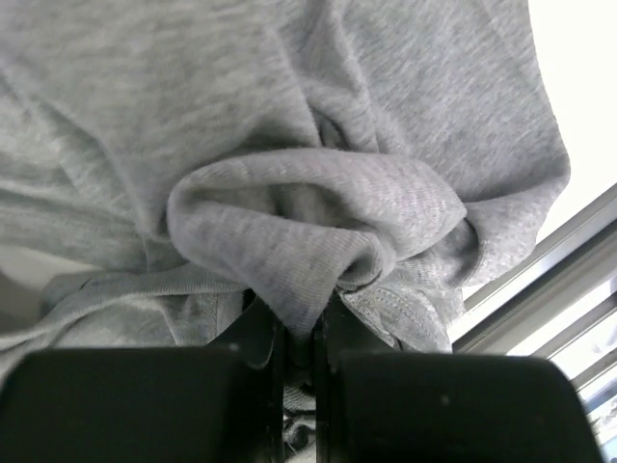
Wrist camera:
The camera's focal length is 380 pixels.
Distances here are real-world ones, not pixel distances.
distance between the spot at pixel [573, 147] and the spot at pixel [264, 216]: 143 mm.
viewer distance to the spot at pixel [264, 216]: 108 mm.
the spot at pixel [540, 286] camera depth: 181 mm.
the spot at pixel [294, 362] camera depth: 99 mm.
